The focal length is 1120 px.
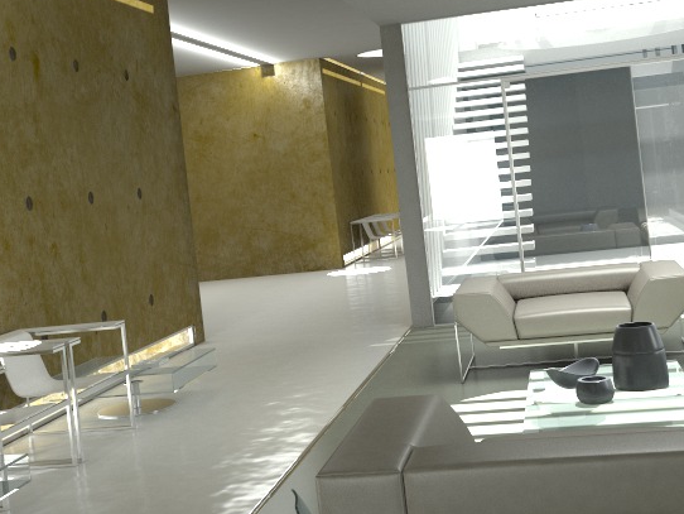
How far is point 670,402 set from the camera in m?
5.22

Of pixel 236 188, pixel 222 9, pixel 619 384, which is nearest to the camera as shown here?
pixel 619 384

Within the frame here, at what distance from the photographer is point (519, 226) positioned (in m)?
9.73

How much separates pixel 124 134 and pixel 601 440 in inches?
262

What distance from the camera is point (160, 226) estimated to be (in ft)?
32.1

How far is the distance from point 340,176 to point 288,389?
10.5m

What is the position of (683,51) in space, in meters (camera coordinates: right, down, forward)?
(2.88, -1.74, 9.41)

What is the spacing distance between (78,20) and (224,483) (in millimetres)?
4396

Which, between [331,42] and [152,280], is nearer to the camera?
[152,280]

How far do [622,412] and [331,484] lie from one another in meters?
2.35

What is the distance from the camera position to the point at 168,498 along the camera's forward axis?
5.27 meters

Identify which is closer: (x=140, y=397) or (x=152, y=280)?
(x=140, y=397)

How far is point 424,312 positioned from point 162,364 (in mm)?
3259

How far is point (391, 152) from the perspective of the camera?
78.3ft

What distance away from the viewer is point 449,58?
978 cm

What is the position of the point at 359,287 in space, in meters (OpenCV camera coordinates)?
(0.21, 0.38, 14.23)

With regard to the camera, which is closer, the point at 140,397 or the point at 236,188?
the point at 140,397

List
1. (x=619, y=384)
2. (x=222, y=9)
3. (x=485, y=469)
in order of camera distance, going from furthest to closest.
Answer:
1. (x=222, y=9)
2. (x=619, y=384)
3. (x=485, y=469)

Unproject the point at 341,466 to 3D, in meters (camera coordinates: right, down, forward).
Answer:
(0.00, 0.59, 3.20)

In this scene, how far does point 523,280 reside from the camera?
7.83 metres

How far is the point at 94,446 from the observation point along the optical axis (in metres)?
6.56

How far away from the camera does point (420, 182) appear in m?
9.92

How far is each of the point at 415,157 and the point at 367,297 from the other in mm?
3337
